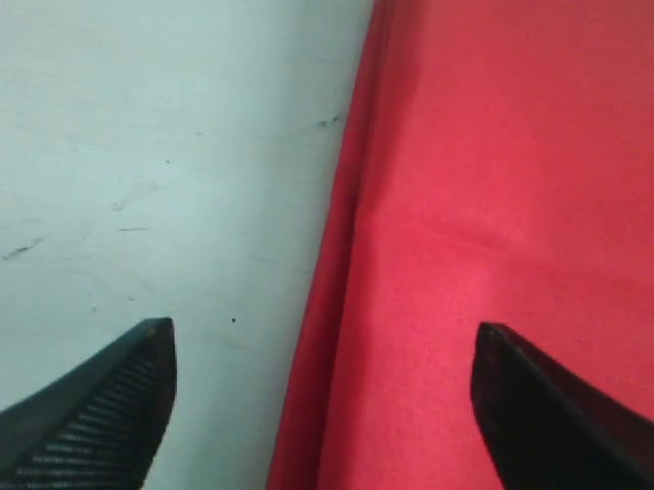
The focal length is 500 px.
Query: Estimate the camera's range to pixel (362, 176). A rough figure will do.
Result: 18 cm
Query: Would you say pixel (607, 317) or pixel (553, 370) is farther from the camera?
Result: Pixel (607, 317)
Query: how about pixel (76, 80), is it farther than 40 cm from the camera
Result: No
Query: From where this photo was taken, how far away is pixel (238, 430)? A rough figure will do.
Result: 16 cm
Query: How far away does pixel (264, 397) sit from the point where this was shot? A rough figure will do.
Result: 16 cm
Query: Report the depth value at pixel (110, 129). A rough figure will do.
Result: 17 cm
